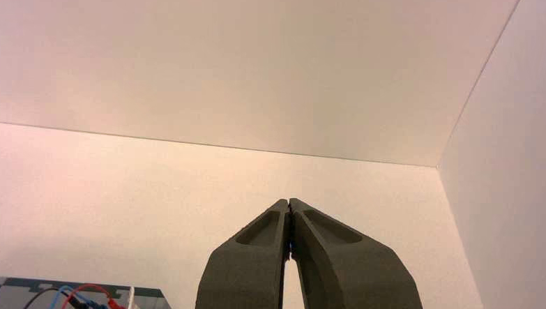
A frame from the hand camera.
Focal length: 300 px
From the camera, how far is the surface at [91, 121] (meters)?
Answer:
0.70 meters
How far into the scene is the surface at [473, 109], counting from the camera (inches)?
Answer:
22 inches
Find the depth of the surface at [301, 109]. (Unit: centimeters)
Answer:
61 centimeters
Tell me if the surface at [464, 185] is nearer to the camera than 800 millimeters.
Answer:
yes
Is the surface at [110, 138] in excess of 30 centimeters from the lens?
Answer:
yes
